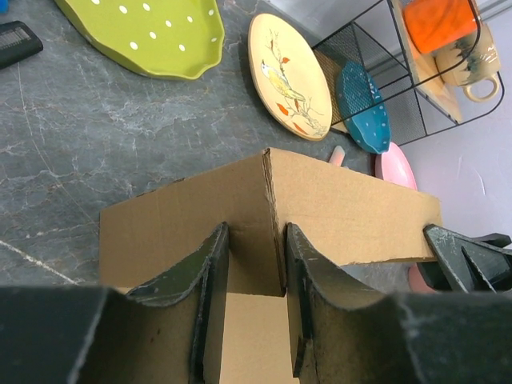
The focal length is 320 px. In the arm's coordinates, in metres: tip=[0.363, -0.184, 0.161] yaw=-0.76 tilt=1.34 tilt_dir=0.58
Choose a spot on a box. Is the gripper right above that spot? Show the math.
Box: pixel (358, 218)
Spot straight below the gripper: (123, 265)
Error right in the image ≈ 0.073 m
Error up in the image ≈ 0.018 m
Image right, in the arm's axes = (cos(yaw), sin(yaw)) = (cos(-0.76), sin(-0.76)) = (0.725, -0.689)
Image up, in the arm's axes = (-sin(yaw), cos(yaw)) = (0.689, 0.725)
Move = error right * image right + error up * image up = 0.073 * (0.725, -0.689) + 0.018 * (0.689, 0.725) = (0.065, -0.037) m
Goal = tip + move = (0.363, -0.184) + (0.065, -0.037) = (0.428, -0.221) m
Length of the move = sqrt(0.065^2 + (-0.037)^2) = 0.075 m
Lined up (within 0.02 m)? 0.075 >= 0.02, so no
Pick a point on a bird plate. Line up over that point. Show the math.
Bird plate: pixel (290, 83)
Spot straight below the gripper: (123, 265)
Error right in the image ≈ 0.214 m
Error up in the image ≈ 0.302 m
Image right, in the arm's axes = (cos(yaw), sin(yaw)) = (cos(-0.76), sin(-0.76)) = (0.725, -0.689)
Image up, in the arm's axes = (-sin(yaw), cos(yaw)) = (0.689, 0.725)
Move = error right * image right + error up * image up = 0.214 * (0.725, -0.689) + 0.302 * (0.689, 0.725) = (0.363, 0.072) m
Goal = tip + move = (0.363, -0.184) + (0.363, 0.072) = (0.726, -0.112) m
Length of the move = sqrt(0.363^2 + 0.072^2) = 0.370 m
Lined up before the move (within 0.02 m)? 0.370 >= 0.02, so no
